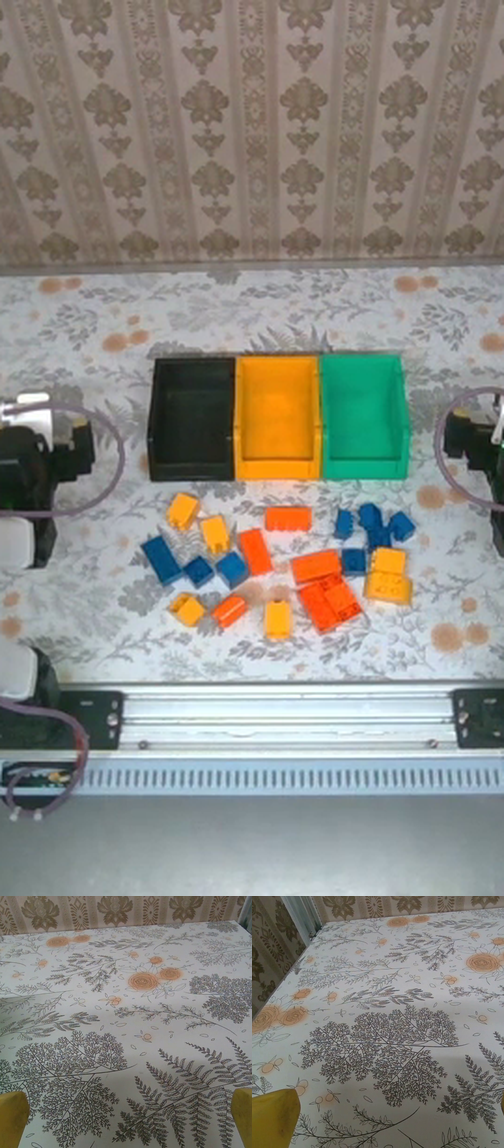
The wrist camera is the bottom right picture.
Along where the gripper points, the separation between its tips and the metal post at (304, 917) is 40cm.
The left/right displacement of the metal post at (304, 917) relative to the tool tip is 19cm to the left.
